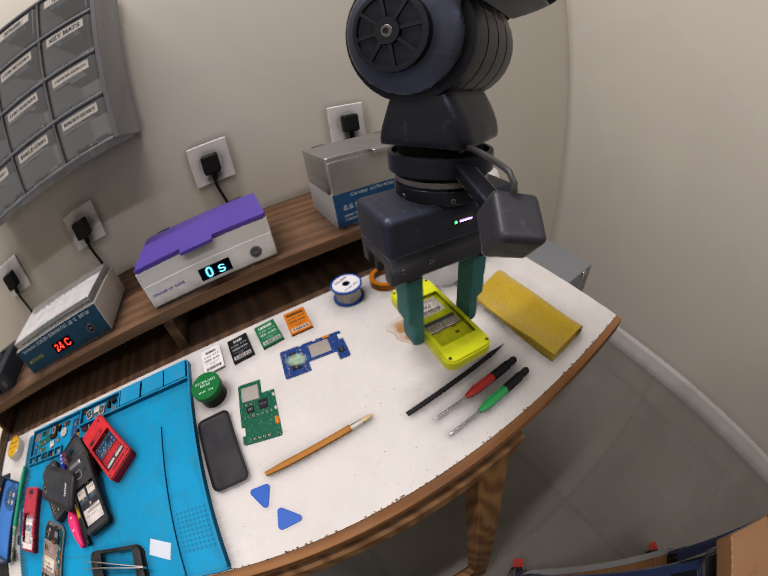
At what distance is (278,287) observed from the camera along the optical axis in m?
0.500

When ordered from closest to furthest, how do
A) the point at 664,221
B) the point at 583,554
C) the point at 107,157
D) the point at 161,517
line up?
the point at 161,517 → the point at 107,157 → the point at 583,554 → the point at 664,221

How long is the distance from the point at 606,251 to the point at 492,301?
107.0 centimetres

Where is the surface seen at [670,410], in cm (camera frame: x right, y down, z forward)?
(124.6, 53.3, 80.7)

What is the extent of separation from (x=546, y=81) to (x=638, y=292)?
0.932 meters

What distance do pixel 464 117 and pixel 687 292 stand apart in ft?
4.241

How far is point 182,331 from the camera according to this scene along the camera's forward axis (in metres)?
0.395

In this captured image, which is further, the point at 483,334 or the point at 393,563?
the point at 393,563

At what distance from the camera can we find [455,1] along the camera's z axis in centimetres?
8.7

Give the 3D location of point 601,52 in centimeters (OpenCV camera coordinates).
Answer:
(80.7, -87.4, 66.1)

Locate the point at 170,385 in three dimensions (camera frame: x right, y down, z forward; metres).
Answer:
(-0.300, 0.137, 0.334)

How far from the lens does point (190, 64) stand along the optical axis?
0.366m

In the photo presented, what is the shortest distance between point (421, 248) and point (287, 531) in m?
0.272

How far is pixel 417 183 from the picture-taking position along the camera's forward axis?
170mm

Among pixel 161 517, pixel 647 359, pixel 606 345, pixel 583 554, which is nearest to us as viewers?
pixel 161 517

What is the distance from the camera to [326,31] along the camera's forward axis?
0.455 meters

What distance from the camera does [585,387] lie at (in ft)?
3.355

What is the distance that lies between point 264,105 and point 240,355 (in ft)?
1.538

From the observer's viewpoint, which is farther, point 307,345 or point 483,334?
point 307,345

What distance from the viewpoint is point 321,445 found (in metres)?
0.269

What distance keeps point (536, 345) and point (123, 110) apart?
0.694m

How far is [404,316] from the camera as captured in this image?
0.245 metres

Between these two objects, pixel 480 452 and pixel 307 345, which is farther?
pixel 307 345
